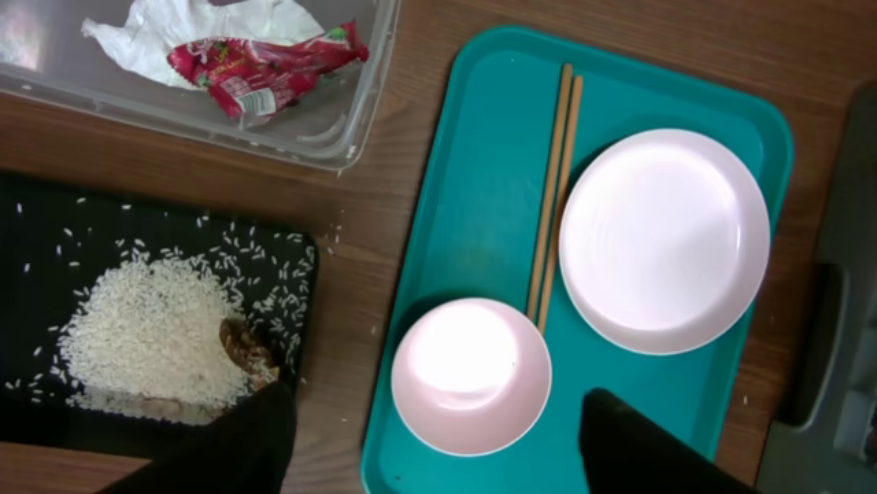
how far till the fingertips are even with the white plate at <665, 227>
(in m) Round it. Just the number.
0.28
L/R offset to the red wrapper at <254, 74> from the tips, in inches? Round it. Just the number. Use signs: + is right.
-5
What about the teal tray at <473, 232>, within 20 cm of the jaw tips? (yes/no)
No.
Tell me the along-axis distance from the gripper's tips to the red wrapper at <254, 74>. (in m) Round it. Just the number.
0.24
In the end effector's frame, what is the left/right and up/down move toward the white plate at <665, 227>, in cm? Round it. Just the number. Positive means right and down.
(19, 8)
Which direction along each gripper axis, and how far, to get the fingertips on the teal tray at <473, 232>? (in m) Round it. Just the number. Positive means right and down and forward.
(0.03, 0.08, 0.27)
